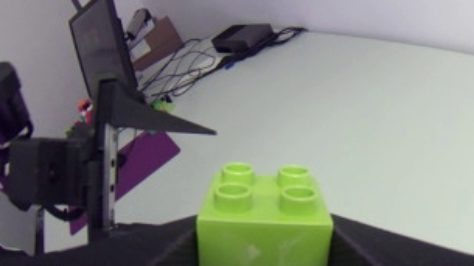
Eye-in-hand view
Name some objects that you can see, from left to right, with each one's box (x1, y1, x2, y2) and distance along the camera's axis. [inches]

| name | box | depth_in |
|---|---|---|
| purple sheet | [70, 132, 180, 235] | 35.0 |
| brown cardboard box | [134, 17, 183, 72] | 90.2 |

